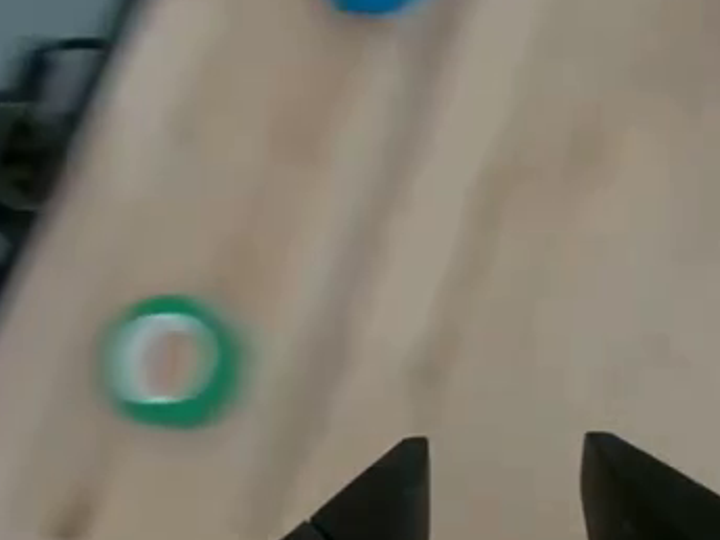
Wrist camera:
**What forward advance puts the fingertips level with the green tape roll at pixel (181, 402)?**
7.0 in

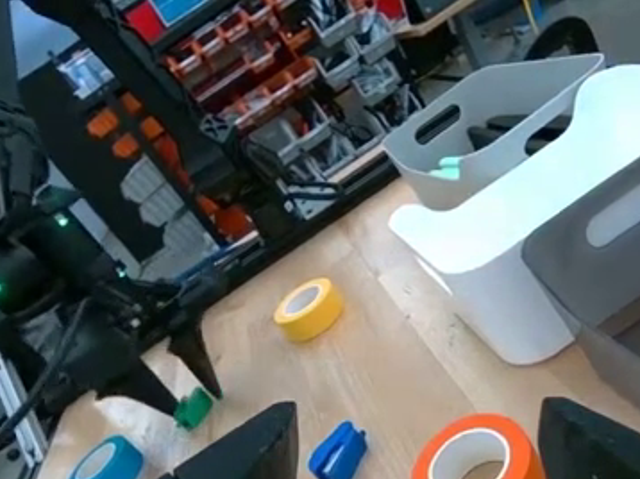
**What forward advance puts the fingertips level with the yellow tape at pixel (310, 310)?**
15.1 in

